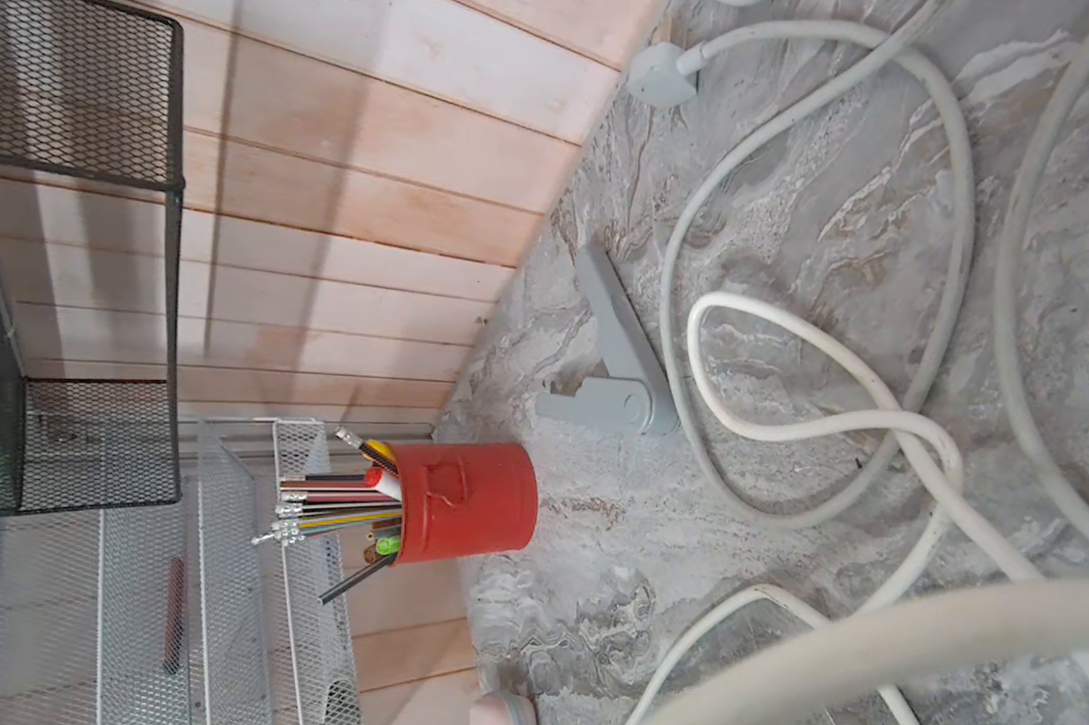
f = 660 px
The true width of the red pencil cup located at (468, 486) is 11.0 centimetres.
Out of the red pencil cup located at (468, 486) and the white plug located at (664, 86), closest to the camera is the white plug.
